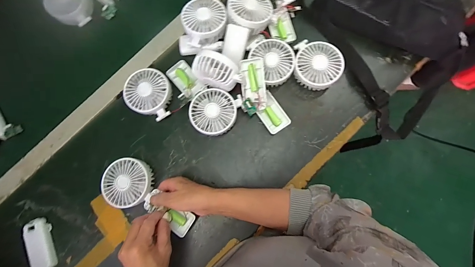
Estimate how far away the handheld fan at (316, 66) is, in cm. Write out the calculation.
Endpoints: (295, 66), (344, 66)
Actual size ~ 9.8 cm
Size in pixels = 344 - 295 = 49 px
Focal length ~ 230 px
Depth = focal length * actual size / size in pixels = 230 * 9.8 / 49 = 46.0 cm
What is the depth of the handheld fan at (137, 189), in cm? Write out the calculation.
Endpoints: (102, 174), (195, 217)
Actual size ~ 18.9 cm
Size in pixels = sqrt((195 - 102)**2 + (217 - 174)**2) = 102 px
Depth = focal length * actual size / size in pixels = 230 * 18.9 / 102 = 42.6 cm
